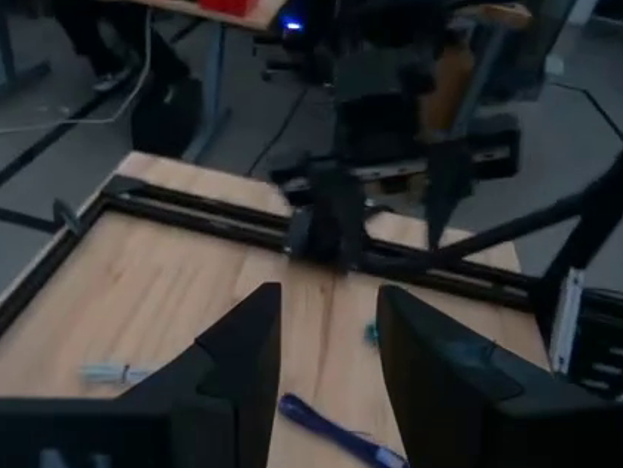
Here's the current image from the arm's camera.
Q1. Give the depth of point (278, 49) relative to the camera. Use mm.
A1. 3878

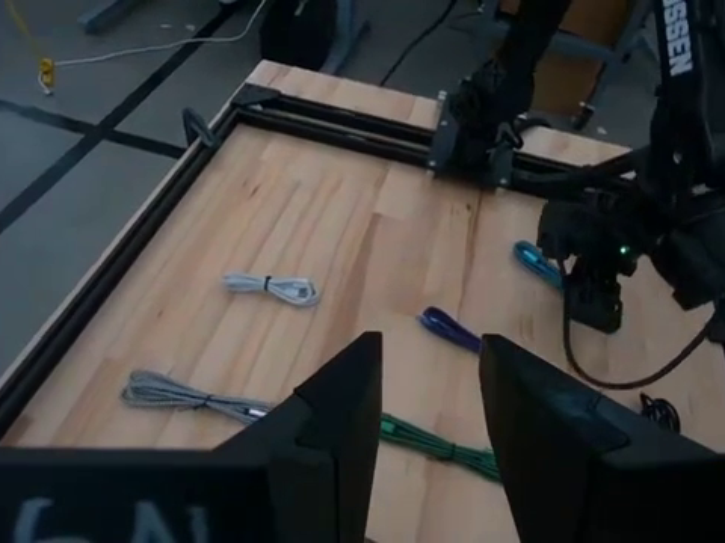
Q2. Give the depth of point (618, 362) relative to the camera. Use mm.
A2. 556

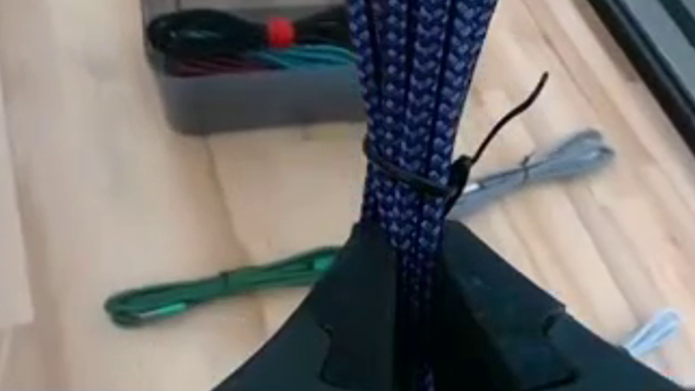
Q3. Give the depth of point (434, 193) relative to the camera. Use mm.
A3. 100

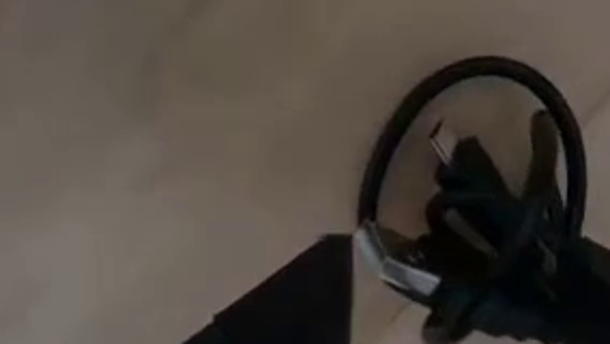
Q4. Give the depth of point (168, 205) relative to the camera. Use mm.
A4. 136

